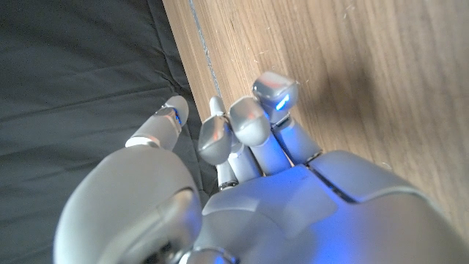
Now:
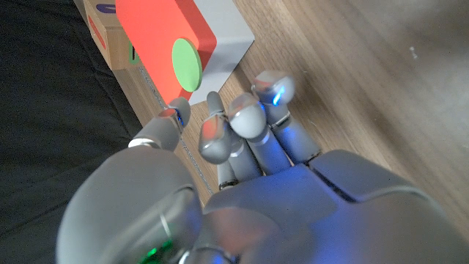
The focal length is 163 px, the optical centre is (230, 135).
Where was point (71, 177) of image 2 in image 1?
[107, 76]
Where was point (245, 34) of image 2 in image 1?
out of view
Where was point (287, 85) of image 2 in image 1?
moved
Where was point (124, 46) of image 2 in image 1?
out of view
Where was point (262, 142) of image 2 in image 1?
moved
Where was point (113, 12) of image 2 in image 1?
out of view
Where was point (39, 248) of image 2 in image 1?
[83, 128]
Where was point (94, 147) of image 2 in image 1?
[128, 51]
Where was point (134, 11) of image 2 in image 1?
out of view
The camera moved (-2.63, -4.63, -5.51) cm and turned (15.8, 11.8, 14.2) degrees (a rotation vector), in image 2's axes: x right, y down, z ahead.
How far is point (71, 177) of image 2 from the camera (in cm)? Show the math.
Match in image 1: (107, 76)
Lens distortion: small
With the camera's turn undone = (107, 76) rotated by (-15.8, -11.8, -14.2) degrees = (43, 157)
Parallax in x = 43 - 71 = -28 px
Pixels from centre = 43 - 230 = -187 px
Depth = (focal length × move right - pixels from centre × move ahead) / parallax = (163 × (-2.63) - (-187) × (-5.51)) / (-28) = (-428.69 - 1030.37) / (-28) = -1459.06 / (-28) = 52.1 cm
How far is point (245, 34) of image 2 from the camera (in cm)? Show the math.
Match in image 1: out of view, so can't triangulate
Depth by eye ≈ 18.0 cm
